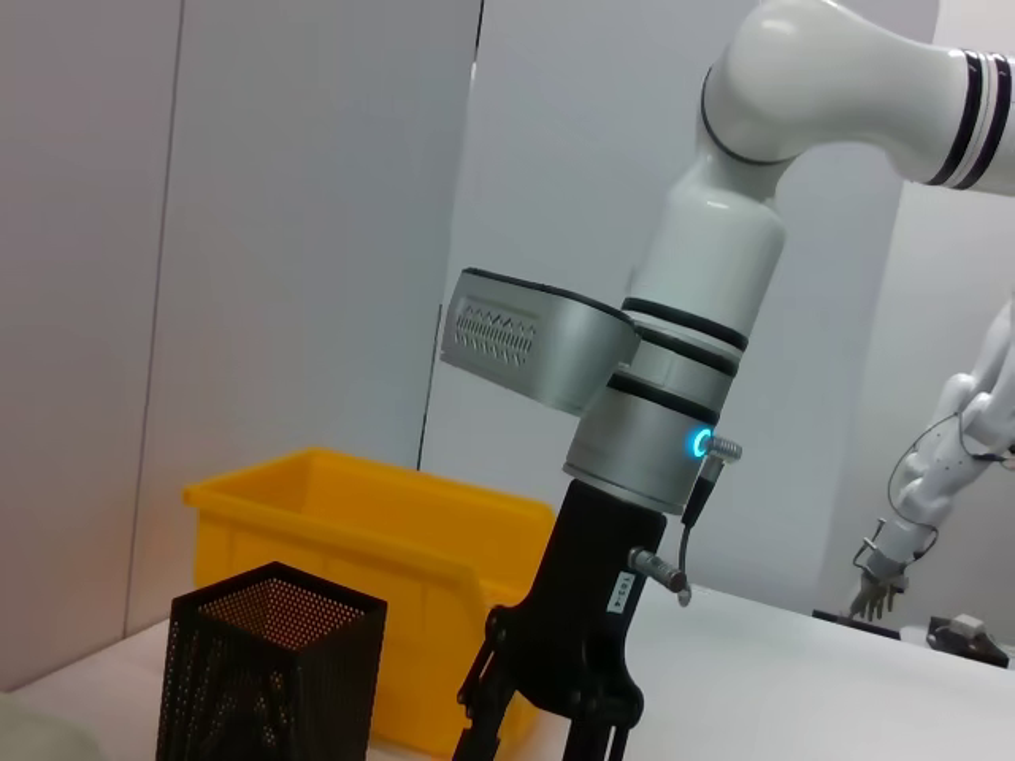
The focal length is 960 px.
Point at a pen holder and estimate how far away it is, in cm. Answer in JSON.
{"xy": [271, 668], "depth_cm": 41.1}
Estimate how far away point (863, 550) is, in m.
2.021
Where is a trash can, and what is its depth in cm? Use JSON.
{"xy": [367, 508], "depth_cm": 66.5}
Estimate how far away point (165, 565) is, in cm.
65.1
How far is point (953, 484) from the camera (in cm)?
190.4
